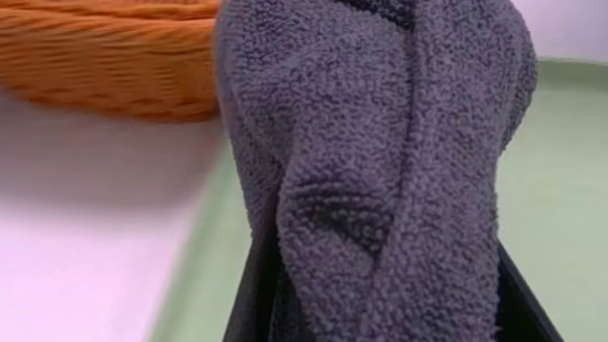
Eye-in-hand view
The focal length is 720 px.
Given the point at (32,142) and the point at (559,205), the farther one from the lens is the point at (32,142).
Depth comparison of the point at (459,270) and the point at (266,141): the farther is the point at (266,141).
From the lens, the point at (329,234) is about ten centimetres away.
